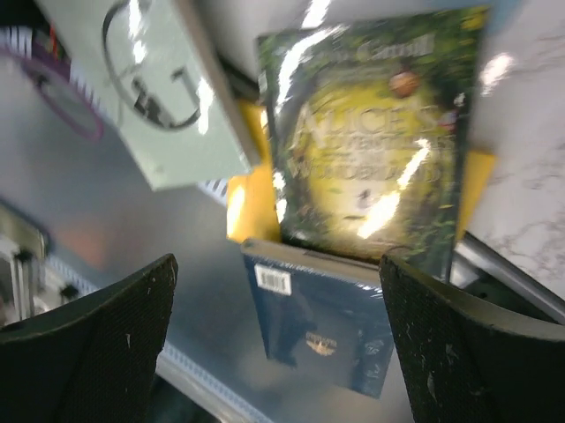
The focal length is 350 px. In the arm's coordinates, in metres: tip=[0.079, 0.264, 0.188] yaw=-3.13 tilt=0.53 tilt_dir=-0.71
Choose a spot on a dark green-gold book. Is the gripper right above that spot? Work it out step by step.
Dark green-gold book: at (367, 99)
Spot straight below the gripper: (354, 151)
Error right in the picture ≈ 0.005 m
Error up in the picture ≈ 0.039 m
Picture right, in the arm's axes = (cos(yaw), sin(yaw)) = (cos(-3.13), sin(-3.13)) = (-1.000, -0.012)
Picture up, in the arm's axes = (-sin(yaw), cos(yaw)) = (0.012, -1.000)
Move = error right × picture right + error up × picture up = 0.005 × (-1.000, -0.012) + 0.039 × (0.012, -1.000) = (-0.005, -0.039) m
Goal = tip + move = (0.079, 0.264) + (-0.005, -0.039) = (0.074, 0.225) m
Distance to move = √((-0.005)² + (-0.039)²) = 0.039 m
Lined up (within 0.02 m)? 0.039 ≥ 0.02, so no
